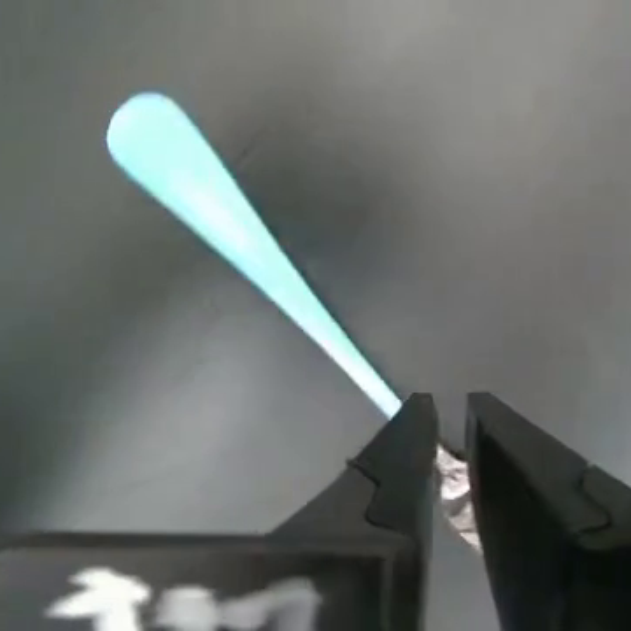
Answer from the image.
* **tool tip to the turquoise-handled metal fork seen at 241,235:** 0.07 m
